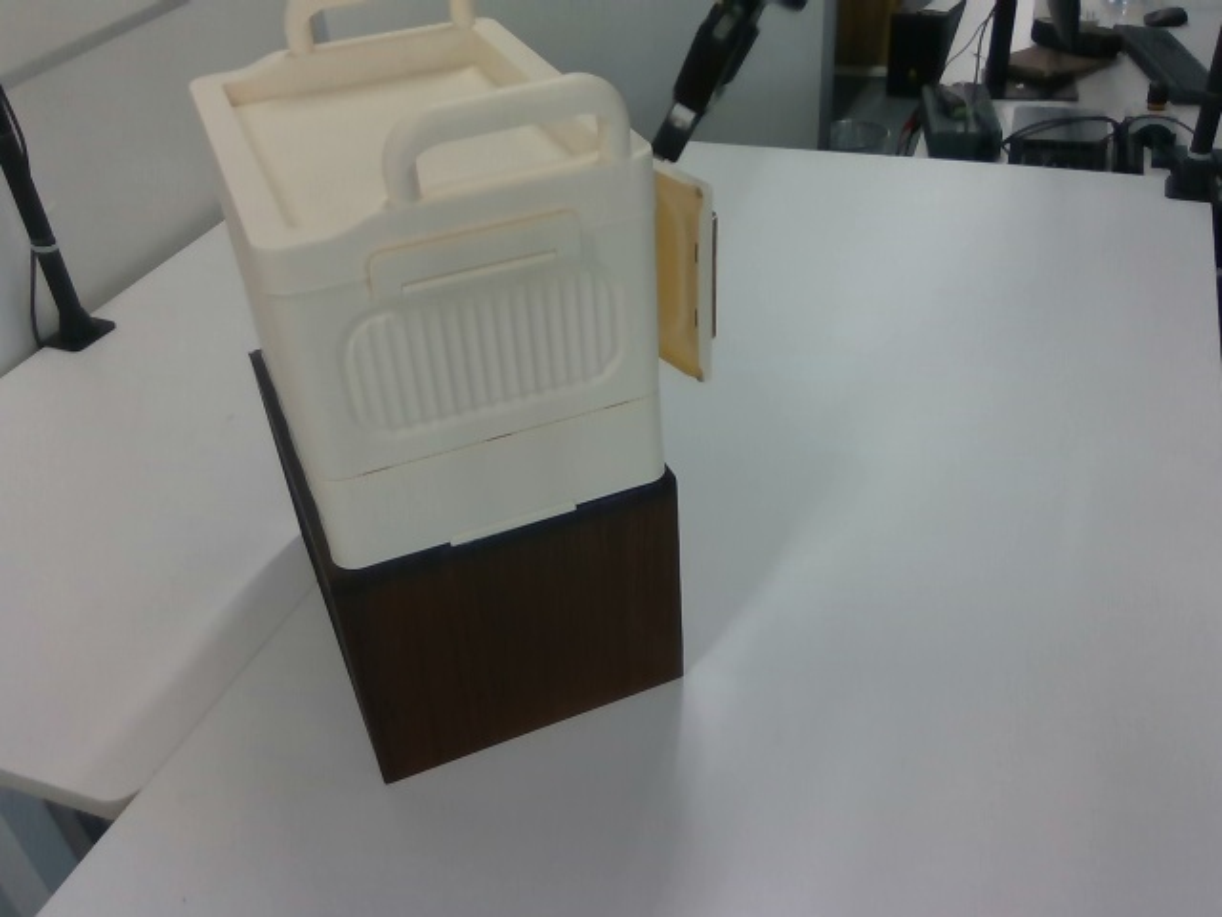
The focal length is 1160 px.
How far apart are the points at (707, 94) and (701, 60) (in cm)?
2.6
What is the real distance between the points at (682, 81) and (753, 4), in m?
0.067
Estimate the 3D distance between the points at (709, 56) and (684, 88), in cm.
3.6
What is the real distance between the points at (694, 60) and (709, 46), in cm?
1.6
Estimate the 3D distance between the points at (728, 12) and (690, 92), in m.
0.059
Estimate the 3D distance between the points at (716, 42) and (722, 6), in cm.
3.0
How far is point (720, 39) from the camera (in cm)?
76.4
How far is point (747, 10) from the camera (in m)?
0.776
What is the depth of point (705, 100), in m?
0.805
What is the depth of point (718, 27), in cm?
76.7
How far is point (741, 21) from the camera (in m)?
0.778
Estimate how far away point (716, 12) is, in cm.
78.3
